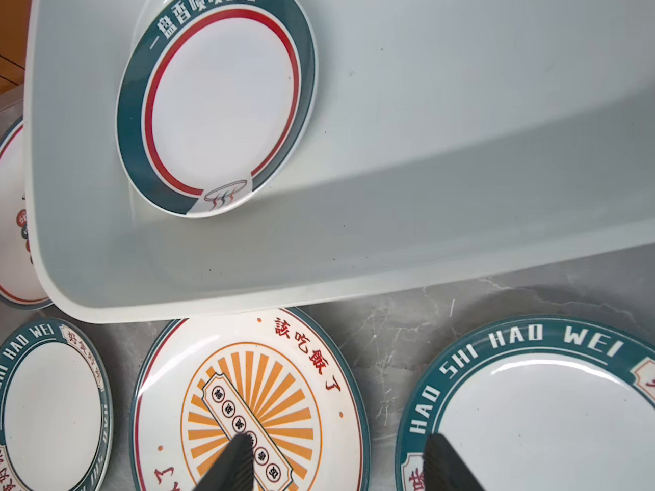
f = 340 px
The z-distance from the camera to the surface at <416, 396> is 0.214 m.
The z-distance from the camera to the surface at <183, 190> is 0.297 m.
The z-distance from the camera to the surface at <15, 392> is 0.356 m.
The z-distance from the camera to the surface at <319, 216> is 0.269 m.
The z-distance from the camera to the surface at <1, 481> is 0.338 m.
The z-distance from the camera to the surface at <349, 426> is 0.229 m.
